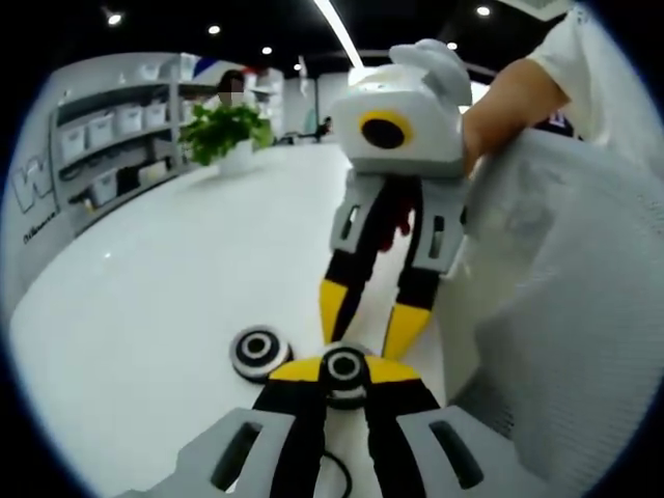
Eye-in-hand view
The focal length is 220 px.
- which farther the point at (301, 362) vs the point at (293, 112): the point at (293, 112)
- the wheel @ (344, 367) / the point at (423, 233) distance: 9.5 centimeters
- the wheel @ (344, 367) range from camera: 12.5 centimeters
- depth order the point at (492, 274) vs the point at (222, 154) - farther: the point at (222, 154)
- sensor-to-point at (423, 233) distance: 12.4 centimeters
